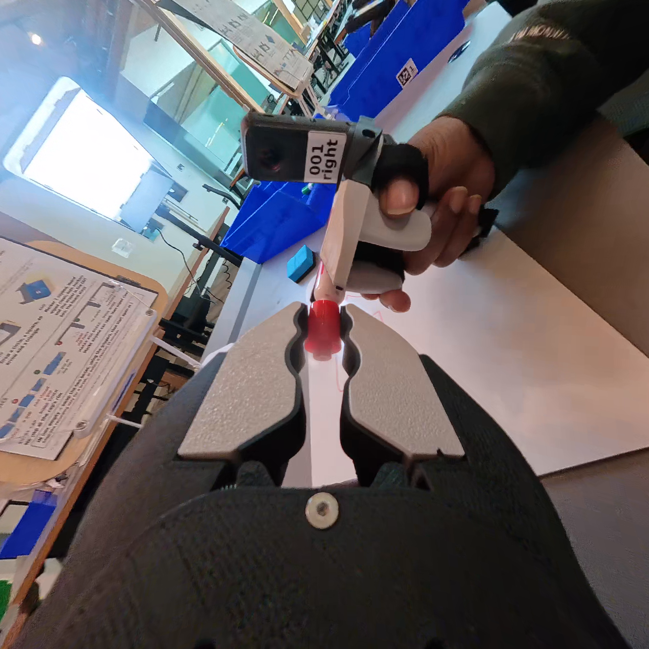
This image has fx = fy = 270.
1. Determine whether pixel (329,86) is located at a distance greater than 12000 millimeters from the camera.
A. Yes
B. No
B
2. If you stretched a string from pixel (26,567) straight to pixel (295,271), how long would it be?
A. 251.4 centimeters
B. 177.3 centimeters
B
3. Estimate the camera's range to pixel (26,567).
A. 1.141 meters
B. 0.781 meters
A
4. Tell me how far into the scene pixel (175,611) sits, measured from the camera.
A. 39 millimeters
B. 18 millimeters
A
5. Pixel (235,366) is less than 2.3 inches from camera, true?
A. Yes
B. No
B
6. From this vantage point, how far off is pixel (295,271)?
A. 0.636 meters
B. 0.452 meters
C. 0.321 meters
B
